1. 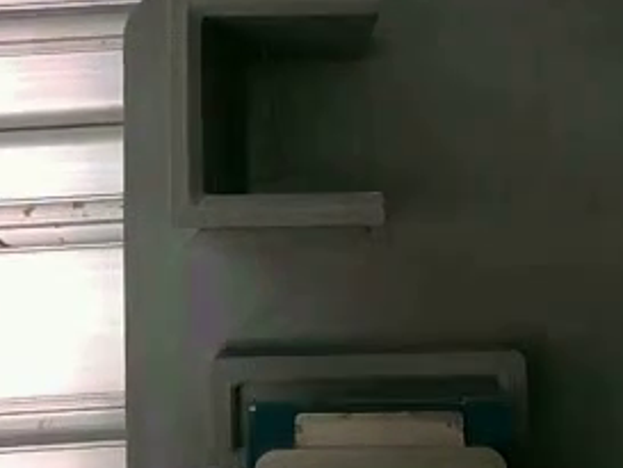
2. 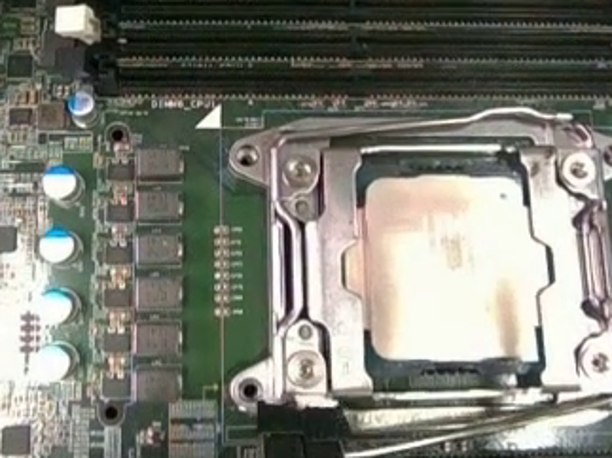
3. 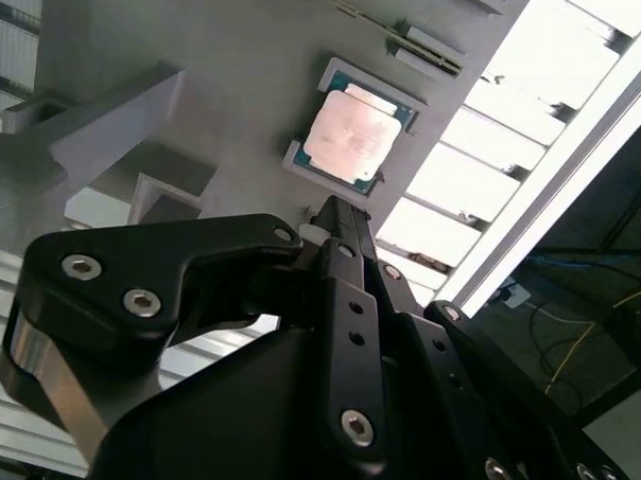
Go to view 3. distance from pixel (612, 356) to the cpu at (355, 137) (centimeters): 165.9
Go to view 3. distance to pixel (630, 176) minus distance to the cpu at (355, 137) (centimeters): 86.5
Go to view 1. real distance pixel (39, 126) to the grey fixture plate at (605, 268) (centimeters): 11.8
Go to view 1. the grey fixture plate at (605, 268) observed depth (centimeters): 17.8
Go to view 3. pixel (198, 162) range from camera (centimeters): 25.1
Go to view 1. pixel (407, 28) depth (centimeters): 17.7
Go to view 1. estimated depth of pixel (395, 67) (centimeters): 17.7
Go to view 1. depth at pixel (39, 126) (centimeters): 18.5
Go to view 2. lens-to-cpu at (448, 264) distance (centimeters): 18.3
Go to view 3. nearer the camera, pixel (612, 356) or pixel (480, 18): pixel (480, 18)
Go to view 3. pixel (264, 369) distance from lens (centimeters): 7.5
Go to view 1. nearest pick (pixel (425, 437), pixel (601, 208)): pixel (425, 437)
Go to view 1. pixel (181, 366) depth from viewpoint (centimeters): 17.8
